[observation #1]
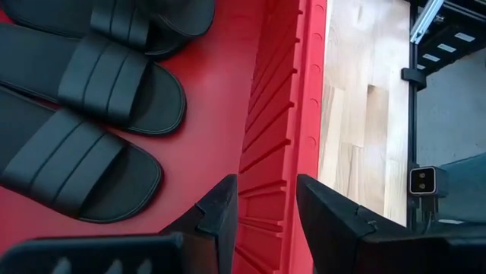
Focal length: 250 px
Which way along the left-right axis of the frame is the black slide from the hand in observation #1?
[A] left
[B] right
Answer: A
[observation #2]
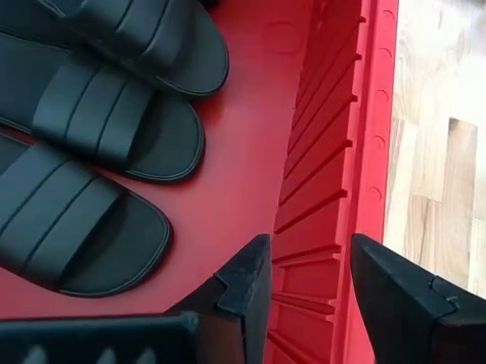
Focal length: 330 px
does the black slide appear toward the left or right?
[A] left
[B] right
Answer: A
